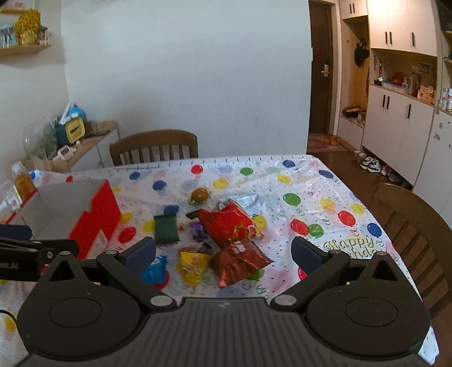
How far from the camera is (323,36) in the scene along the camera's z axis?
7.045ft

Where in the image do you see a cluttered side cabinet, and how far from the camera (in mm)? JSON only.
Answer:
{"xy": [85, 141], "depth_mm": 991}

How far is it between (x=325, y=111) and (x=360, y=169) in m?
1.137

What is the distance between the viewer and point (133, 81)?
109.7 cm

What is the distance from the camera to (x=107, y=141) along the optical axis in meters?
1.096

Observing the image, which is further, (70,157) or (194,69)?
(194,69)

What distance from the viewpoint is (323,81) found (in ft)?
8.228

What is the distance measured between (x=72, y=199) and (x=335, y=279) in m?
0.583

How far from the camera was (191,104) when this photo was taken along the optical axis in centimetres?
120.7

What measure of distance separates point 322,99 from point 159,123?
2.468 metres

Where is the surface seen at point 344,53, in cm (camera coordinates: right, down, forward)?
(163.2, -184.5, 210.3)

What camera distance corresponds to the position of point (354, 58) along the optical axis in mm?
2120

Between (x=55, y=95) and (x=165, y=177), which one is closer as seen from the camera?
(x=165, y=177)

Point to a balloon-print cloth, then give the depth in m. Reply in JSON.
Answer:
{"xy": [311, 197], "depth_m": 0.501}

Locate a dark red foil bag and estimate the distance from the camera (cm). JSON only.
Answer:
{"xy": [240, 261], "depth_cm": 30.6}

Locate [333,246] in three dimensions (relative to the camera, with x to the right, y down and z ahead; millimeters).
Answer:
(214, 114, 365)

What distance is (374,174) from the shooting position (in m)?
1.950

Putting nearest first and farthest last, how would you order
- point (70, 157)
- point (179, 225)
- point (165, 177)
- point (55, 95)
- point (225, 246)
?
point (225, 246) < point (179, 225) < point (165, 177) < point (70, 157) < point (55, 95)

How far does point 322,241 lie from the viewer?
38.1cm

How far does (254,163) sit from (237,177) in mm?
101
